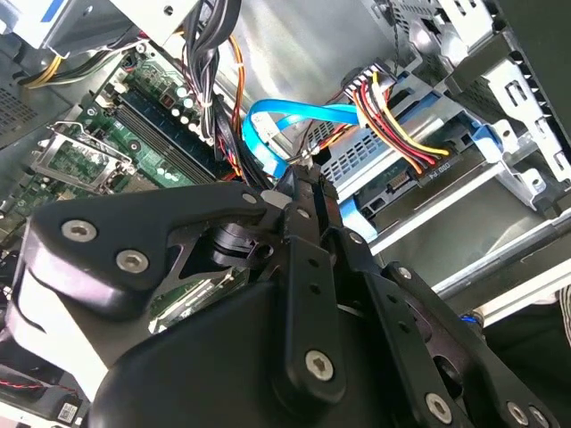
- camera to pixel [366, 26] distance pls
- 11.2 inches
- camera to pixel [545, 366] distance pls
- 26.1 inches
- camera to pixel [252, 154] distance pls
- 10.7 inches
